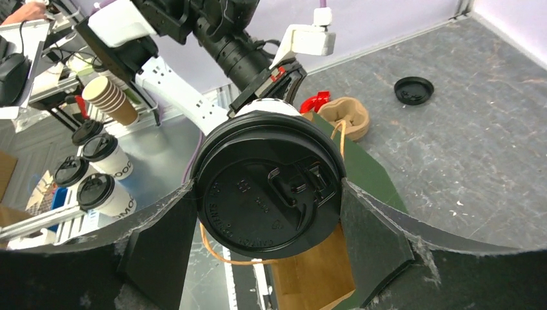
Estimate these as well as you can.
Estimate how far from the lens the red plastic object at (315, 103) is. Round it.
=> 75 cm
